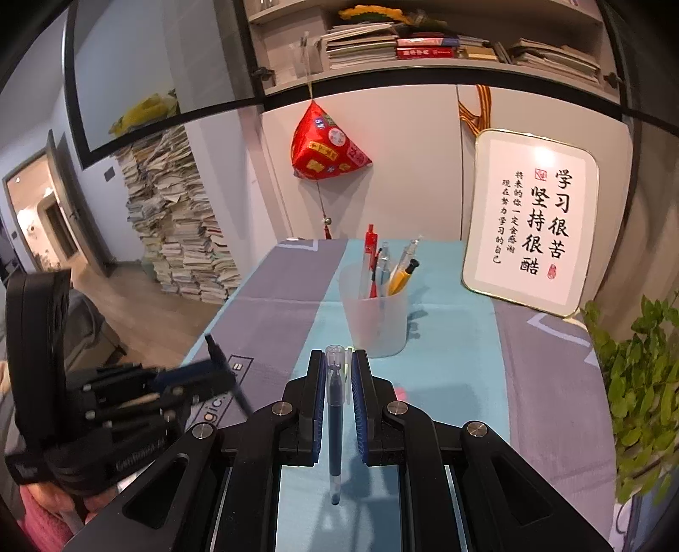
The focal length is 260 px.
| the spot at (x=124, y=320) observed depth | 142.1cm |
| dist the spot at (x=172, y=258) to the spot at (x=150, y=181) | 46.6cm |
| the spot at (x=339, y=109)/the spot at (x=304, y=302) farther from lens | The spot at (x=339, y=109) |
